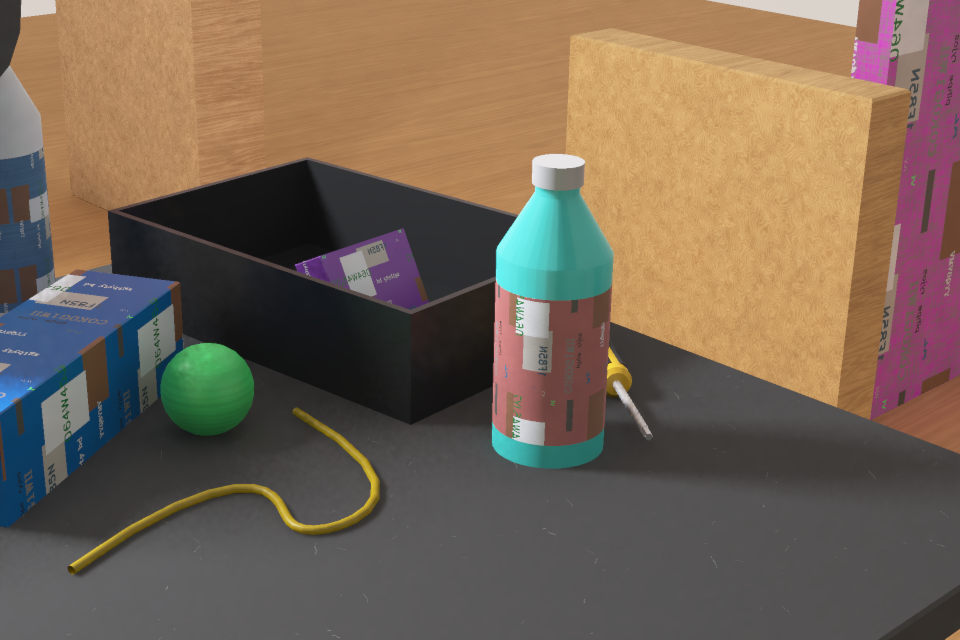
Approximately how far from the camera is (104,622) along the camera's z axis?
75.0 cm

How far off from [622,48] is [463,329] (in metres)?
1.431

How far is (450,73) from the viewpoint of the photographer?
196.27 inches

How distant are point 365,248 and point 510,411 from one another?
0.677 ft

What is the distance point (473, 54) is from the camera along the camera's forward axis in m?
5.267

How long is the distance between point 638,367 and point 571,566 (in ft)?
0.895

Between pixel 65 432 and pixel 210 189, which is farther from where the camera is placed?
pixel 210 189

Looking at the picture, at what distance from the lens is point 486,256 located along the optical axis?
115.0 centimetres

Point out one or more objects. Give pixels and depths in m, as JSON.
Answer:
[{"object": "ball", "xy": [207, 389], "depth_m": 0.912}]

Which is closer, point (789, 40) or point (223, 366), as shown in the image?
point (223, 366)

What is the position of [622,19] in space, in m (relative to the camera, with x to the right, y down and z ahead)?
(0.551, -1.162, 5.920)

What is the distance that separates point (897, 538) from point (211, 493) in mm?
383

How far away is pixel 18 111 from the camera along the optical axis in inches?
41.33

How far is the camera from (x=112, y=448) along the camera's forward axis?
925mm

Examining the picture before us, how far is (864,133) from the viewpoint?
205.4 centimetres

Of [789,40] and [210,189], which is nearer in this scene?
[210,189]

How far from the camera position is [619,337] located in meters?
1.105

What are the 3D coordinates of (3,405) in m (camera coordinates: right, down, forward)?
(-0.255, 0.046, 0.821)
